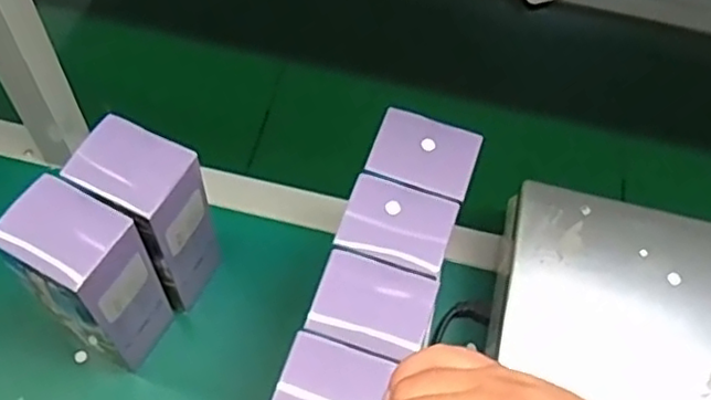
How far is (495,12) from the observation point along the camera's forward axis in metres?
1.07

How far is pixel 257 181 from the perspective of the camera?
0.75 m

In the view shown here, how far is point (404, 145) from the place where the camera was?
1.844 feet

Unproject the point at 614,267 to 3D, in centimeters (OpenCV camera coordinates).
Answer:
(22.4, 5.9, 62.3)

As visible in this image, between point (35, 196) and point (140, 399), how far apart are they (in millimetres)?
217

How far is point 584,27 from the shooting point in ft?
3.32

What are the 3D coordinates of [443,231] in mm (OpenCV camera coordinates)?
(66, 24, 544)

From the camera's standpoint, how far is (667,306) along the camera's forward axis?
60.8cm

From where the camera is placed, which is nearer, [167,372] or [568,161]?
[167,372]

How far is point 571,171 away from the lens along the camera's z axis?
80.2 centimetres

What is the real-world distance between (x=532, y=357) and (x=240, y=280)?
0.927 feet

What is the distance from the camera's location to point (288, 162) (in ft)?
2.52

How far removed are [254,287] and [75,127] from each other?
0.23 metres

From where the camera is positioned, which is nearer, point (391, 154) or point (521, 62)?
point (391, 154)

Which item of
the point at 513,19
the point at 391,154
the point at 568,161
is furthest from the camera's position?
the point at 513,19

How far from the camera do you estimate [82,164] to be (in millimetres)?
540

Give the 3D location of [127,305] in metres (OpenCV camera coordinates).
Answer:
(-0.182, 0.084, 0.574)

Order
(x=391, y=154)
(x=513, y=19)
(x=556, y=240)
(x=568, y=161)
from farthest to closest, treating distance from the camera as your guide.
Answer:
(x=513, y=19) > (x=568, y=161) > (x=556, y=240) > (x=391, y=154)

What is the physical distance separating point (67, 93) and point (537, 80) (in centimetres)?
67.8

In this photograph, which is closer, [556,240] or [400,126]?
[400,126]

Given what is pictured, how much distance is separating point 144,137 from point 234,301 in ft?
0.67

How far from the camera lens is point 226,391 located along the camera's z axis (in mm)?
645

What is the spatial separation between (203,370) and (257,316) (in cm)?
6.9
